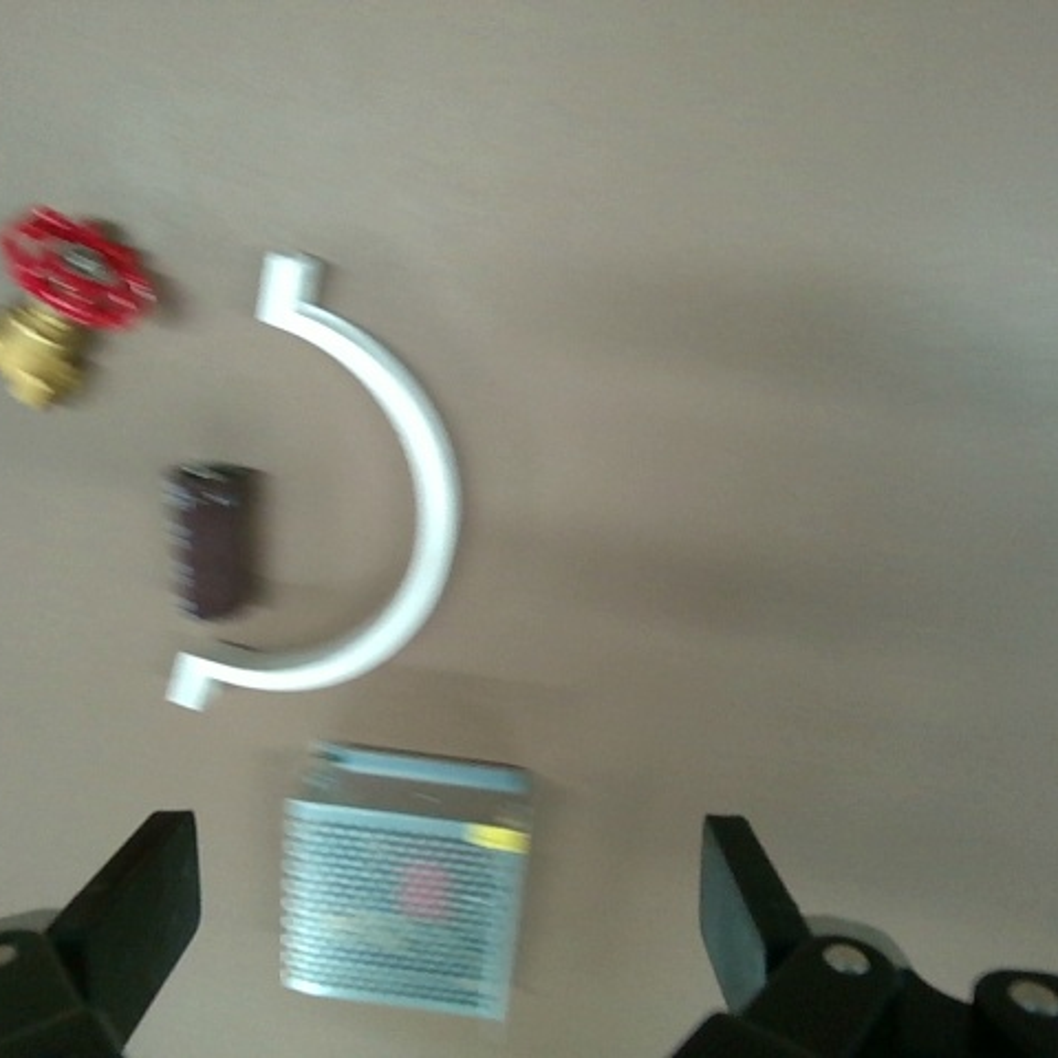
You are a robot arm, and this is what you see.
If I put my fingers on the left side of the white curved bracket, from the camera's view, are they between the white curved bracket and the red-handled brass valve?
yes

After a left-right flip of the image, is the red-handled brass valve to the left or right of the white curved bracket?
right

Because of the dark brown electrolytic capacitor, which side of the frame is the safe lane, left or right?
right

Turn the image upside down: which of the red-handled brass valve or the dark brown electrolytic capacitor would now appear lower?
the red-handled brass valve

Swinging the camera to the left, is the dark brown electrolytic capacitor lost from view earlier or later than the middle of the current shot?
later

